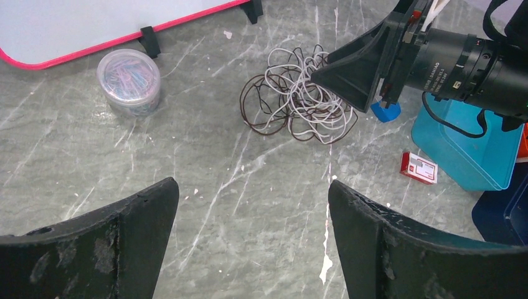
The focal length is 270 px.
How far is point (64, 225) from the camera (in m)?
0.08
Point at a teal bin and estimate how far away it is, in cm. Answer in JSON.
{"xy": [472, 168], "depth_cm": 45.5}
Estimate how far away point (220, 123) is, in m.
0.35
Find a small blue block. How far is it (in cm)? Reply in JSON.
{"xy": [387, 114], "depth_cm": 44.1}
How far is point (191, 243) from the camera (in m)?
0.32
